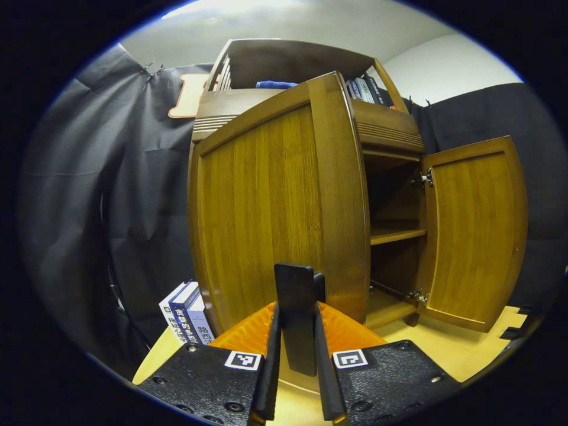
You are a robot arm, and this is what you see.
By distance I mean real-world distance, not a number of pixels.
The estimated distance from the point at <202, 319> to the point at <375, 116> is 61.6cm.
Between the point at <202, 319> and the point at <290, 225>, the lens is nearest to the point at <290, 225>.
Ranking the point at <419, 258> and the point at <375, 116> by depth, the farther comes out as the point at <419, 258>.
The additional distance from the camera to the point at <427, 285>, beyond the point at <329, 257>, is 23.4cm.
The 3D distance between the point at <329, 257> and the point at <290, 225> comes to 4.3cm.
